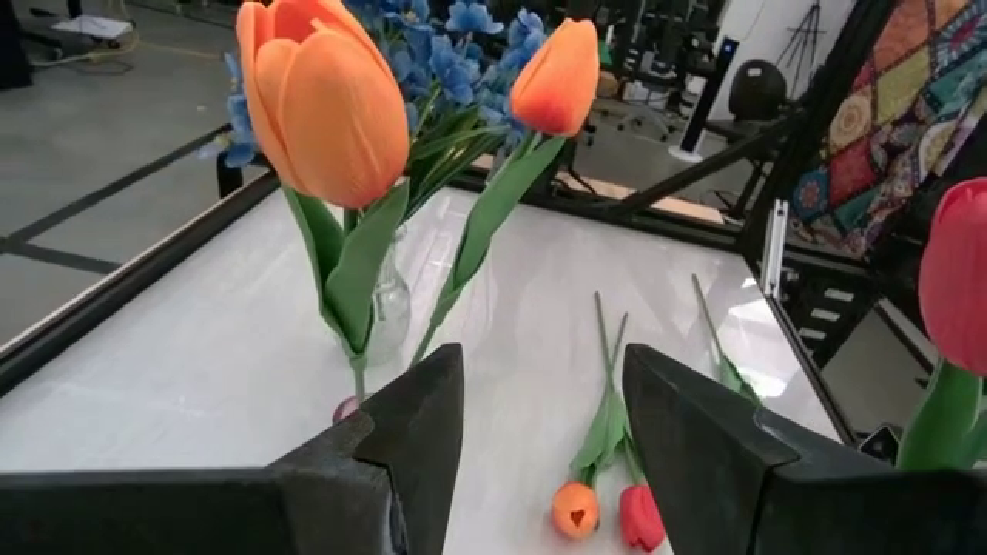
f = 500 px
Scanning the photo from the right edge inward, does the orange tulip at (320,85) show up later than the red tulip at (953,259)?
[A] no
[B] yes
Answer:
[B] yes
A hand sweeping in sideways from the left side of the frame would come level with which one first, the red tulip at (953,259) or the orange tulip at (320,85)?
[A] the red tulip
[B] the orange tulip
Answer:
[B] the orange tulip
